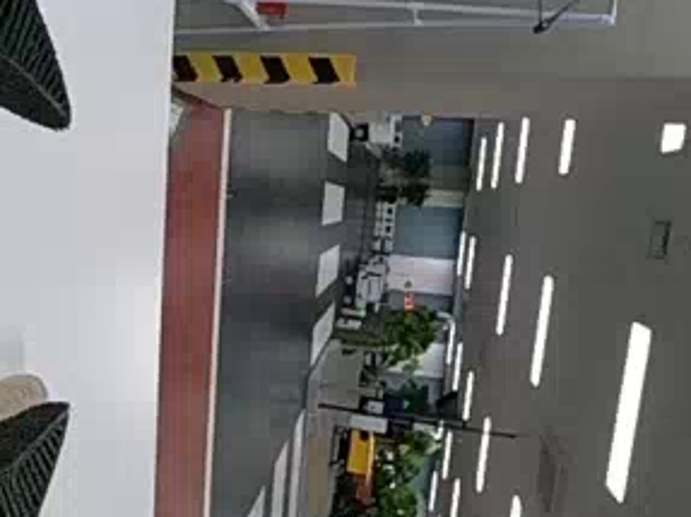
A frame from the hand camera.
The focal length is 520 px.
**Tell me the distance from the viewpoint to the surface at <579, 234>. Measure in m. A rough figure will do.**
Its depth is about 5.5 m.

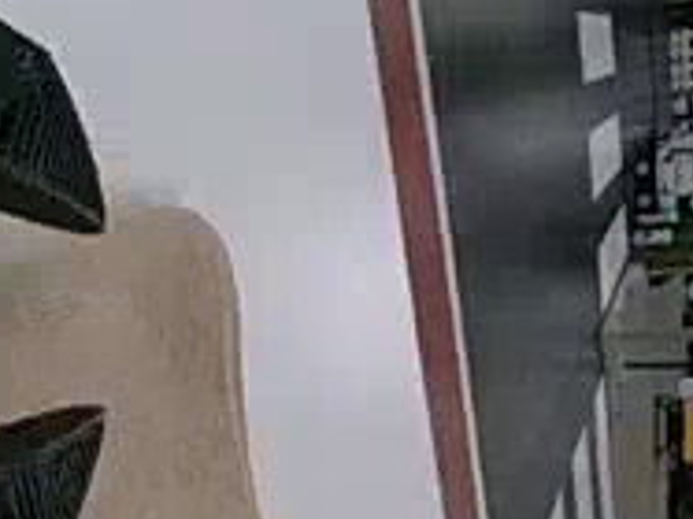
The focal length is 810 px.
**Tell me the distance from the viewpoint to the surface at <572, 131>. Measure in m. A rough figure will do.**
Its depth is about 5.9 m.

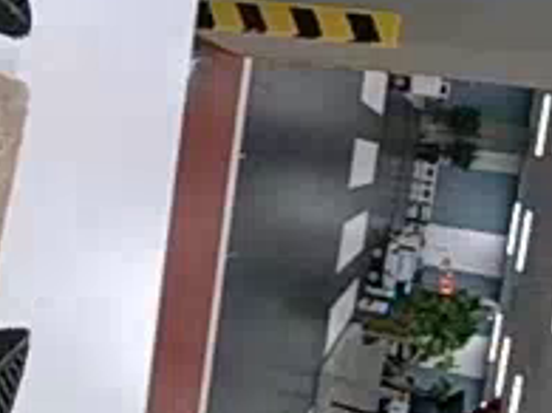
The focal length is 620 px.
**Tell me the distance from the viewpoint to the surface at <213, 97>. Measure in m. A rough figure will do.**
Its depth is about 2.8 m.

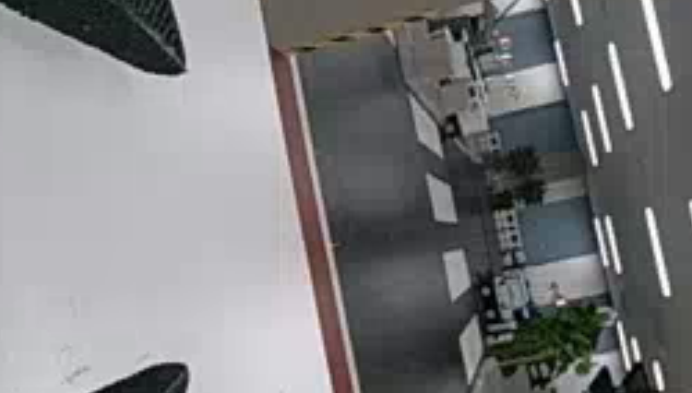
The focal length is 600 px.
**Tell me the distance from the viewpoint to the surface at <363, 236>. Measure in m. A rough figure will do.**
Its depth is about 4.0 m.

